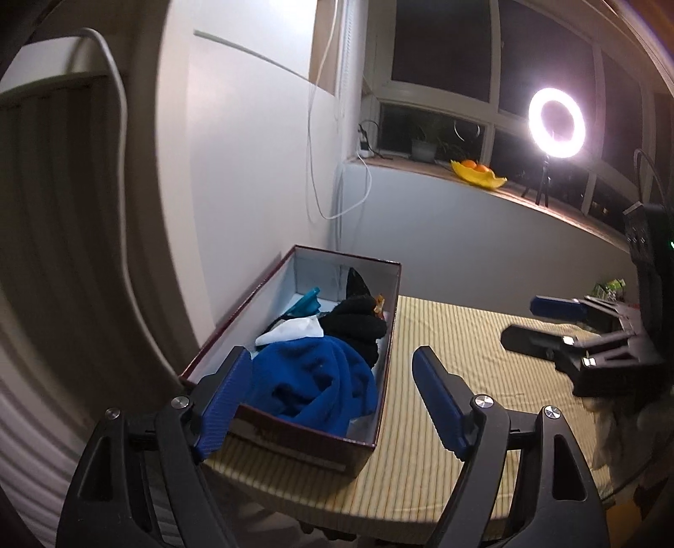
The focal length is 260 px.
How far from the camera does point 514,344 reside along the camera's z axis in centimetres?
13.2

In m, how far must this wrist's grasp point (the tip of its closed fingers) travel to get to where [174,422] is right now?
0.086

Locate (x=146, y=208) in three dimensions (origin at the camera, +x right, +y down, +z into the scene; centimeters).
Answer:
(-13.8, -5.3, 15.1)

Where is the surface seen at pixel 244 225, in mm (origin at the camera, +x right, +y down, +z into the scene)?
(-109, -67, 303)

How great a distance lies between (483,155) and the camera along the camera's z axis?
1.181m

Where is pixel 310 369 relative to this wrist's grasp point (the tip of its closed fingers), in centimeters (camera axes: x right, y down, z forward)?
(-2.2, 5.2, 10.9)

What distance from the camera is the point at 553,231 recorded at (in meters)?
0.645

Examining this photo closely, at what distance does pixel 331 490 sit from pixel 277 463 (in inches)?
2.60

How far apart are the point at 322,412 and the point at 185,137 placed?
0.867ft

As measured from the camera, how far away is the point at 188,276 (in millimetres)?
205

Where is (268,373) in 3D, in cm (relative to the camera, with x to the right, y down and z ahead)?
(-5.8, 8.4, 21.8)

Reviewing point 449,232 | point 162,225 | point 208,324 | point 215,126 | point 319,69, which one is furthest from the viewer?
point 449,232

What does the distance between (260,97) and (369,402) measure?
0.372m

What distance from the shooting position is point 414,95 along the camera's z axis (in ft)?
3.647

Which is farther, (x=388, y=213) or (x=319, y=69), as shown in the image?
(x=388, y=213)

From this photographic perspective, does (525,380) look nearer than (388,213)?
Yes

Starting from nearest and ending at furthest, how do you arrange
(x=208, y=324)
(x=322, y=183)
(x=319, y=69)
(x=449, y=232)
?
(x=208, y=324)
(x=319, y=69)
(x=322, y=183)
(x=449, y=232)

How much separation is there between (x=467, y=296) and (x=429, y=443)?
2.346 feet

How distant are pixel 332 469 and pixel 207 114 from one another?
368 millimetres

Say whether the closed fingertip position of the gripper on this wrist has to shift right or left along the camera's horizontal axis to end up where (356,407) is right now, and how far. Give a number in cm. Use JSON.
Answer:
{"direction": "right", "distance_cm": 2.5}

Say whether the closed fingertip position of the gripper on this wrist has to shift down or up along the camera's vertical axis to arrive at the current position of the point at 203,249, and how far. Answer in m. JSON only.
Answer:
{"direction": "up", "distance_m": 0.064}

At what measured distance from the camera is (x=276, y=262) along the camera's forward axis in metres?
0.436

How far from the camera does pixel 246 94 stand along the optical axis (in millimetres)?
223

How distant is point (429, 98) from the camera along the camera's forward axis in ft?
3.609

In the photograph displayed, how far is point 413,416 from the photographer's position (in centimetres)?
28.7

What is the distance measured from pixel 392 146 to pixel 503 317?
119.7 centimetres

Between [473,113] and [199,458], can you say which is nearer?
[199,458]
